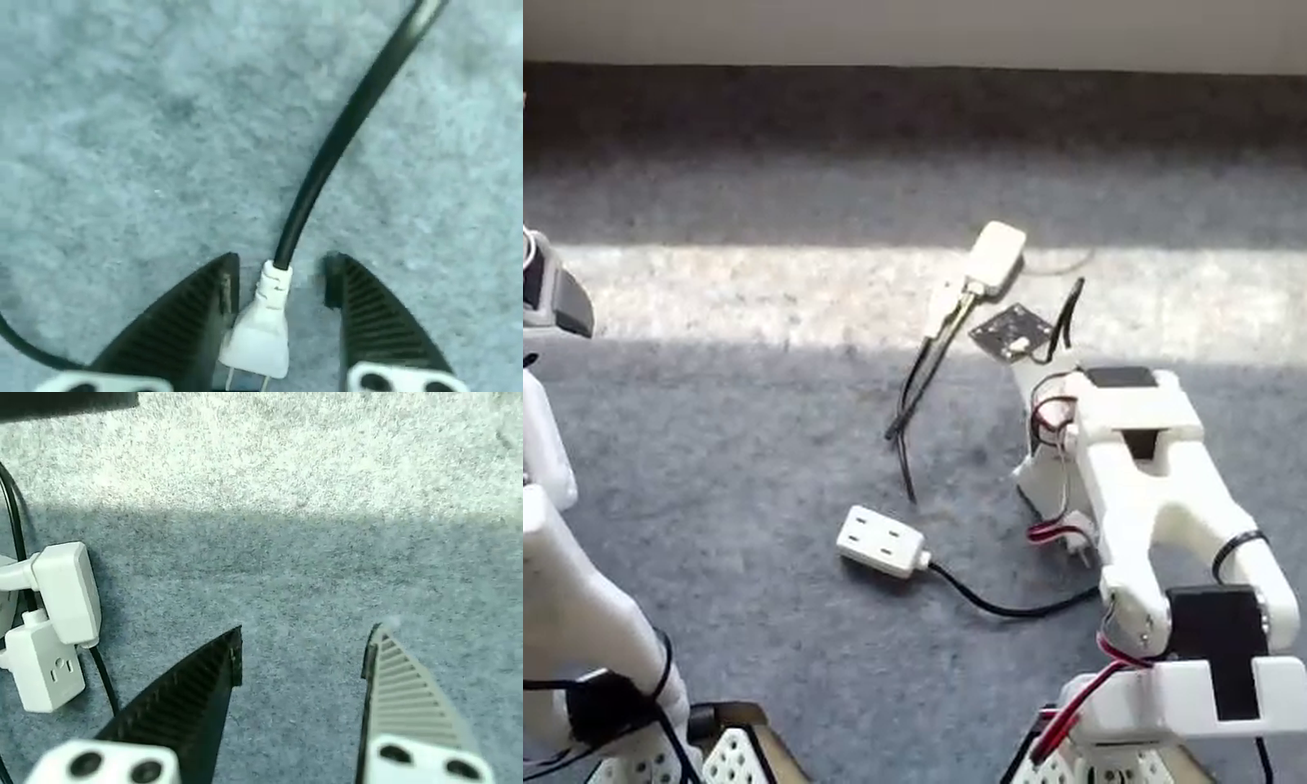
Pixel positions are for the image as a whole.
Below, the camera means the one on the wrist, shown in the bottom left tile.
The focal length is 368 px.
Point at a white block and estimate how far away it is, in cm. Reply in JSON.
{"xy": [68, 593], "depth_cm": 17.8}
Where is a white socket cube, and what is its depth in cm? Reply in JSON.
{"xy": [46, 670], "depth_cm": 19.7}
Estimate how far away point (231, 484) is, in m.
0.188
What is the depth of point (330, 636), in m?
0.206
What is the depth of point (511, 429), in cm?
17.1
